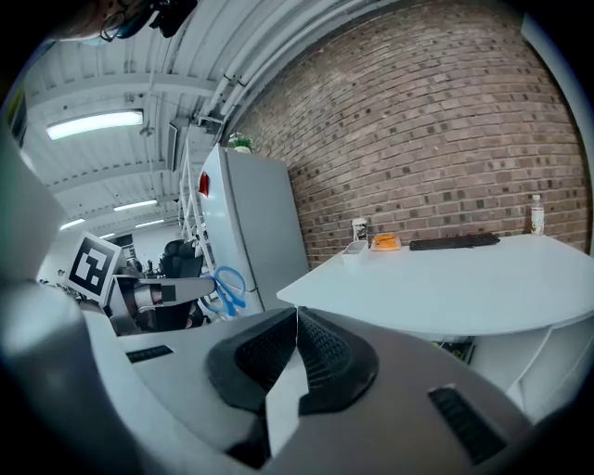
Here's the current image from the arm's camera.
Where in the image do you see the scissors, and how far from the camera (in m)? If something is missing from the image, reply "not visible".
Answer:
(225, 289), 0.20 m
What's the distance from my viewpoint to point (223, 230)?
Answer:
0.75 m
